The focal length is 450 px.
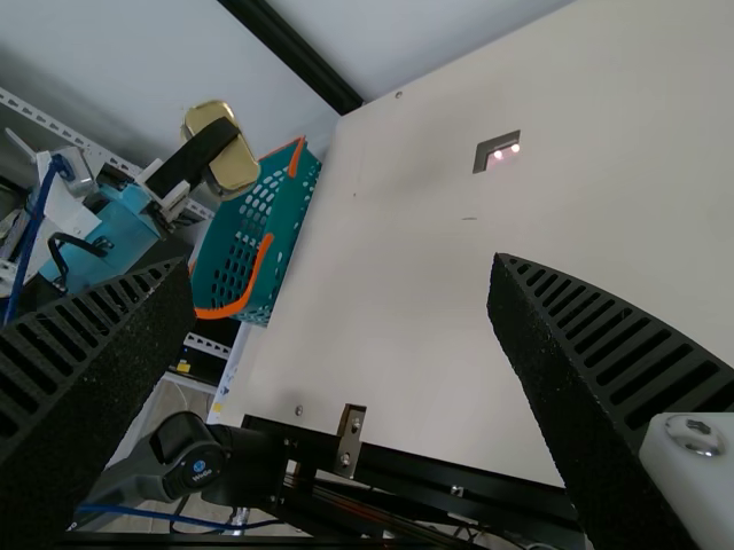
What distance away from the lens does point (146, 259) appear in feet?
4.329

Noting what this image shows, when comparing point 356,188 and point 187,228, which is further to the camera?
point 187,228

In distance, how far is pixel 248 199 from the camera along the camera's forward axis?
105.7 centimetres

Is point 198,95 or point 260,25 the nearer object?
point 260,25

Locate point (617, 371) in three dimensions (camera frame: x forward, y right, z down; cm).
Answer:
(7.7, 4.3, 1.7)

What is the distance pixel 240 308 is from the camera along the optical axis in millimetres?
770

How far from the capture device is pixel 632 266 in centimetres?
40.0

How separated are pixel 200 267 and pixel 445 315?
0.621 metres

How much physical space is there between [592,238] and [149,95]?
108.1 centimetres

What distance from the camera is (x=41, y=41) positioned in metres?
1.006

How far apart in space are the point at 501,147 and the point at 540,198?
111mm

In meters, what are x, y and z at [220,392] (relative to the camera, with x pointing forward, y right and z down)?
(1.321, -0.433, 0.346)

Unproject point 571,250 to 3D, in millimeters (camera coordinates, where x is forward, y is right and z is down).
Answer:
(447, 203, -24)

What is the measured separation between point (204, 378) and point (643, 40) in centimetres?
148.3

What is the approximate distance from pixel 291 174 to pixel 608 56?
0.531m

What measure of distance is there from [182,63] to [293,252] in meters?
0.512

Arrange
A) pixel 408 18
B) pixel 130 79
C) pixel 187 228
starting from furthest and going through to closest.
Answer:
1. pixel 187 228
2. pixel 130 79
3. pixel 408 18

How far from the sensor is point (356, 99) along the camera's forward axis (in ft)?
2.914

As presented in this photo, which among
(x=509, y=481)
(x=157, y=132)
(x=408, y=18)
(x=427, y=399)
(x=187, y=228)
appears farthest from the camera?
(x=187, y=228)

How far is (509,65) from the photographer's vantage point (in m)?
0.633

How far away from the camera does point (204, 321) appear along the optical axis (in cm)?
143.5

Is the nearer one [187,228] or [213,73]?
[213,73]

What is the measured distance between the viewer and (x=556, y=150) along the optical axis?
512 millimetres
